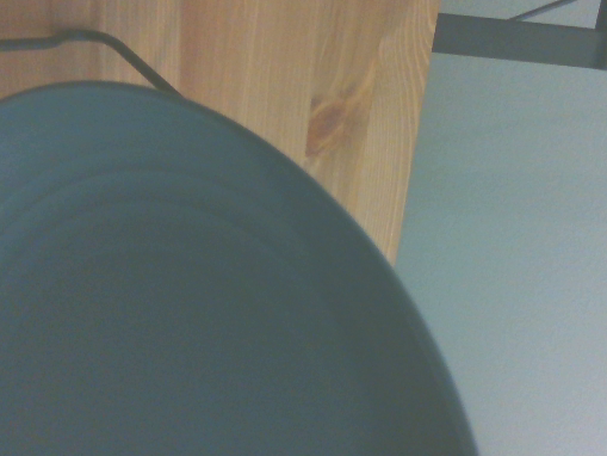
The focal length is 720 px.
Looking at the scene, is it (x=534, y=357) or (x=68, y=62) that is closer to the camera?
(x=68, y=62)

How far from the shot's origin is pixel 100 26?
1.042 ft

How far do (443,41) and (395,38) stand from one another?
7.3 centimetres

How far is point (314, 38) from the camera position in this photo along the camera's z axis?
14.94 inches

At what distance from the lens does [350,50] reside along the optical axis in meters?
0.395

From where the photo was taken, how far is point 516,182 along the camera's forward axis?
0.751 meters

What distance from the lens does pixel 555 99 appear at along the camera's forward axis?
706mm

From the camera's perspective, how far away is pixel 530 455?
825 millimetres

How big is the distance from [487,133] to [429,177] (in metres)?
0.087

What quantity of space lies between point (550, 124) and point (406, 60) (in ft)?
1.142

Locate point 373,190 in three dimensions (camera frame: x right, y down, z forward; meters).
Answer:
(0.044, -0.023, 0.444)

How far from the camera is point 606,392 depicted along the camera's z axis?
754 mm

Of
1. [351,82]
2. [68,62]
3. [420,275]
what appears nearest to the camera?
[68,62]

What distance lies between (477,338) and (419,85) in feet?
1.531

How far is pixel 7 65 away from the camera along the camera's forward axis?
301mm

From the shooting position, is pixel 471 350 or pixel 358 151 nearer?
pixel 358 151

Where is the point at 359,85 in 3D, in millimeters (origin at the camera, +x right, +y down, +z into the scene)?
(32, -81, 407)

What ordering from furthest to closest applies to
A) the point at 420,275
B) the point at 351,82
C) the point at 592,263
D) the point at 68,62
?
the point at 420,275 > the point at 592,263 > the point at 351,82 > the point at 68,62

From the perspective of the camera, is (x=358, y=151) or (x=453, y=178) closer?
(x=358, y=151)

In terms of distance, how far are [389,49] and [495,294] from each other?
0.455 m

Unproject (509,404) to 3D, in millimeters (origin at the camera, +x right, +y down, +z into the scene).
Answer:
(235, 201, 822)

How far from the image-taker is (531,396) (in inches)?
31.66

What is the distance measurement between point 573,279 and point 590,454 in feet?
0.656
